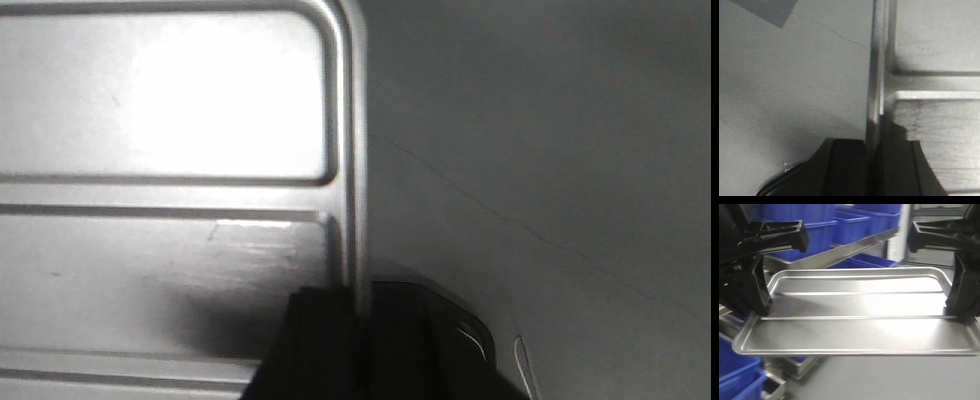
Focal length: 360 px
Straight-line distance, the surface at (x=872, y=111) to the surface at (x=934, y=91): 3.2 cm.
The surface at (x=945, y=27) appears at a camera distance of 14.8 cm.
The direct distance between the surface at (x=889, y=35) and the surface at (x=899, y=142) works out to 5.3 cm.
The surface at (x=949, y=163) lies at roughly 15.5 cm from the camera.
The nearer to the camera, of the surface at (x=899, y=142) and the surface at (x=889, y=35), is the surface at (x=899, y=142).
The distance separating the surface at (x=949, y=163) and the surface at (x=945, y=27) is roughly 5.8 cm.
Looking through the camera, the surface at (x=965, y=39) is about 14.9 cm away.
